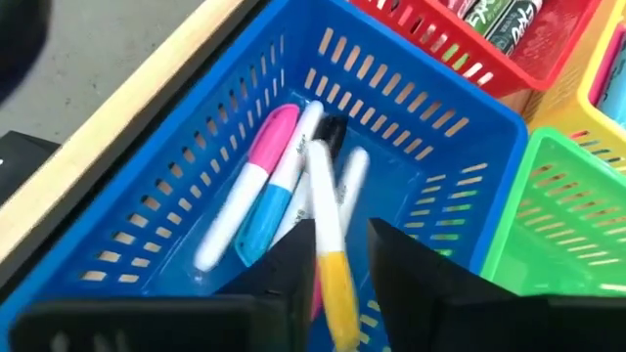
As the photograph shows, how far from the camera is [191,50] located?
0.531 ft

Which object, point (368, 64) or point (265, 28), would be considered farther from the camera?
point (368, 64)

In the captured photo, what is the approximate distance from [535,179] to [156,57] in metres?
0.195

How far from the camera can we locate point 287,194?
14.6 centimetres

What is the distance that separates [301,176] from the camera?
0.494ft

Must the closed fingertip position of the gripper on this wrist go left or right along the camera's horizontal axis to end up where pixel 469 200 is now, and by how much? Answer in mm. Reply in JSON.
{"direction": "right", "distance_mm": 53}

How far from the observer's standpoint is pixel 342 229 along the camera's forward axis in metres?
0.144

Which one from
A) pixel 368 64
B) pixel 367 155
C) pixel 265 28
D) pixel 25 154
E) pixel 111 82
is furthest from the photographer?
pixel 111 82

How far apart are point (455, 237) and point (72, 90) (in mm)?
1193

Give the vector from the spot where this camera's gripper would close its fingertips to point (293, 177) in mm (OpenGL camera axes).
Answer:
(-20, 20, -39)

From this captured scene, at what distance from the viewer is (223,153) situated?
140 mm

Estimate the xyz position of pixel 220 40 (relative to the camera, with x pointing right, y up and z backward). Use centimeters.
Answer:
(-4.6, 6.7, -15.2)

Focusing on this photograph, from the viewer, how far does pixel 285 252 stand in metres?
0.078

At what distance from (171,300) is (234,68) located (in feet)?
0.307

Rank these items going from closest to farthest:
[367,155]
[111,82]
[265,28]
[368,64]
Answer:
[265,28] < [368,64] < [367,155] < [111,82]

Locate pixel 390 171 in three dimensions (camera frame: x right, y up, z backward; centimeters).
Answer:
(4.0, 0.4, -17.0)

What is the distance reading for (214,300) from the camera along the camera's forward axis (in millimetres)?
35

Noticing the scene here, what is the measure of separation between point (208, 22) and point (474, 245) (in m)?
0.166

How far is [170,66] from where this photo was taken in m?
0.159

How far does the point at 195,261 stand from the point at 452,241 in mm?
106

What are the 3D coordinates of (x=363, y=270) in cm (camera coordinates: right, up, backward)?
(2.3, -4.4, -15.4)

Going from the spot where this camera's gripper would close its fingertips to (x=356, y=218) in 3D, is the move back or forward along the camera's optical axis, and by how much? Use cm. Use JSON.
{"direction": "forward", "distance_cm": 5.0}

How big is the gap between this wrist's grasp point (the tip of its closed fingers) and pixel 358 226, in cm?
5.1

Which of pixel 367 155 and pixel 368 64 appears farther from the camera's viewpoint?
pixel 367 155

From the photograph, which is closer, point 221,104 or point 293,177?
point 221,104

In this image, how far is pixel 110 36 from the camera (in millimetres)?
1027

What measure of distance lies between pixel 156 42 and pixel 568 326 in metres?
1.254
